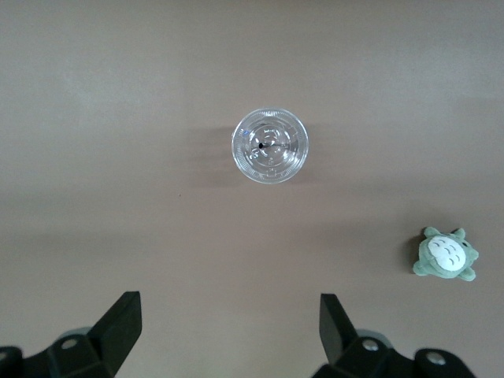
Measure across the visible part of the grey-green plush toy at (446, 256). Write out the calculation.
Actual size ≈ 7.8 cm
Endpoints: (444, 277), (449, 233)
Size in the image = sqrt((449 - 444)^2 + (277 - 233)^2) = 44 px
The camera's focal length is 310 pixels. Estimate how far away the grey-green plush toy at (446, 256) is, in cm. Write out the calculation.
Depth = focal length * actual size / size in the image = 310 * 7.8 / 44 = 55.0 cm
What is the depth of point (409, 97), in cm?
51.8
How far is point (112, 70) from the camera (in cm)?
50.0
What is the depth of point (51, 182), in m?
0.539
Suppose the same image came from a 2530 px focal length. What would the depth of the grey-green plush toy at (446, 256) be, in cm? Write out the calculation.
Depth = focal length * actual size / size in the image = 2530 * 7.8 / 44 = 448.5 cm
